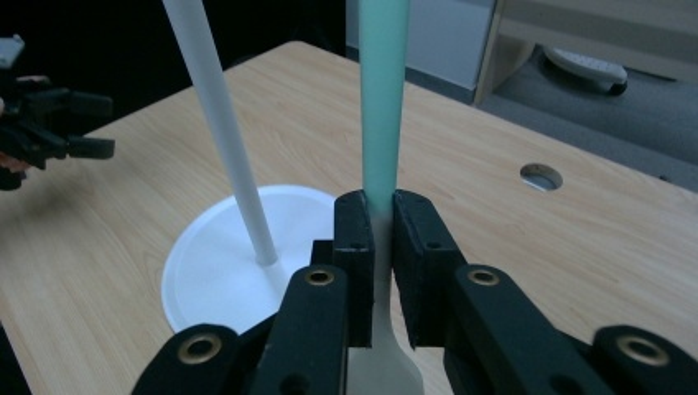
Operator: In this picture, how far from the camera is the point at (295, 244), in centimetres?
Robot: About 36.9 centimetres from the camera.
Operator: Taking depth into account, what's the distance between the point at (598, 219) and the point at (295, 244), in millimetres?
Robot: 331 millimetres
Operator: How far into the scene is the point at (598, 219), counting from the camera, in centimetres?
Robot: Somewhere near 39.1 centimetres.
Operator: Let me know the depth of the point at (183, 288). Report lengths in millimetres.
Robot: About 338 millimetres from the camera.
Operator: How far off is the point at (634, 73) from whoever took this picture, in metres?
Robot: Approximately 1.724 metres.
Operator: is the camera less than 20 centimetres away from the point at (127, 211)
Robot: No.
